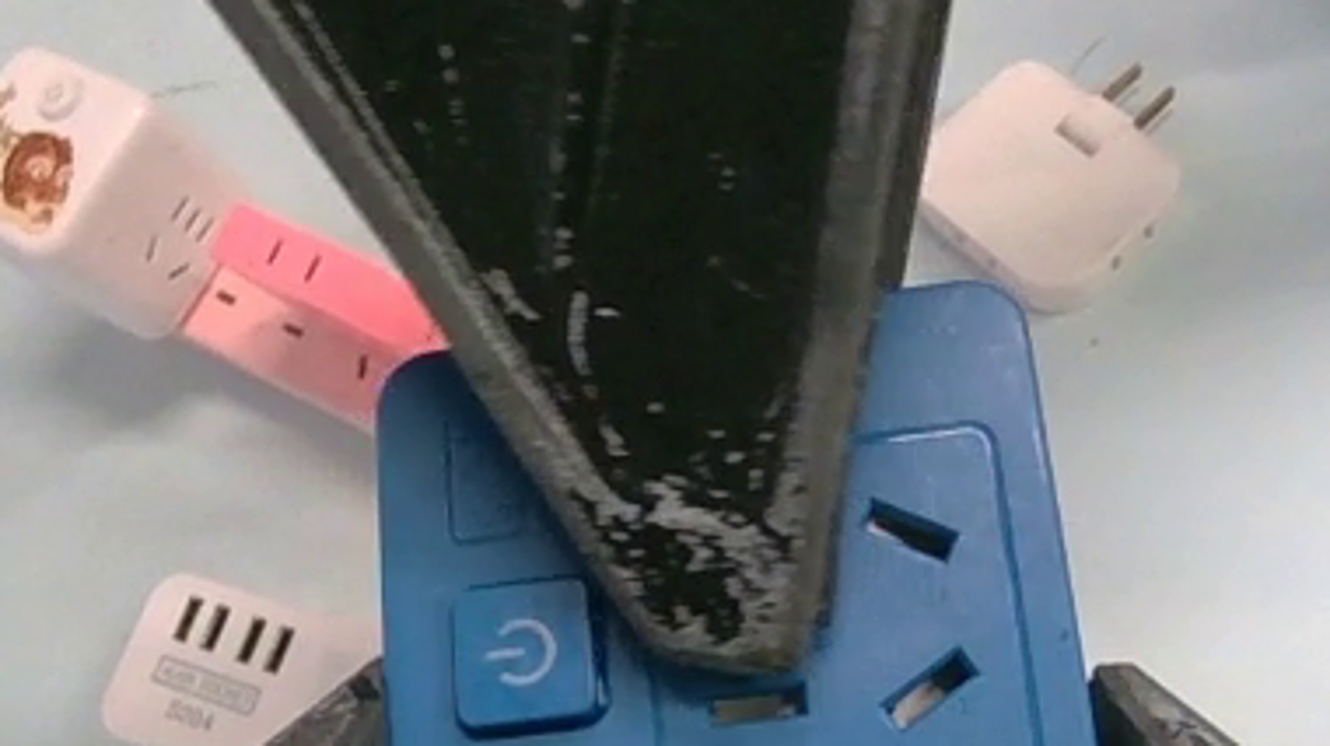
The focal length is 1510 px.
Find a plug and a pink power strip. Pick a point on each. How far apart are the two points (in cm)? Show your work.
Plug: at (82, 180), depth ~ 40.7 cm
Pink power strip: at (278, 278), depth ~ 38.3 cm
Difference in the image plane ~ 6.9 cm
Depth difference = 40.7 - 38.3 = 2.4 cm
Distance = sqrt(difference in the image plane**2 + depth difference**2) = sqrt(6.9**2 + 2.4**2) = 7.3 cm
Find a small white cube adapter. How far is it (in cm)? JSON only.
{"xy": [1051, 180], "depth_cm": 42.0}
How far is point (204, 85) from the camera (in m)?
0.53
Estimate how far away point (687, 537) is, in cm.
11.8
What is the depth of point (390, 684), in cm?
12.6
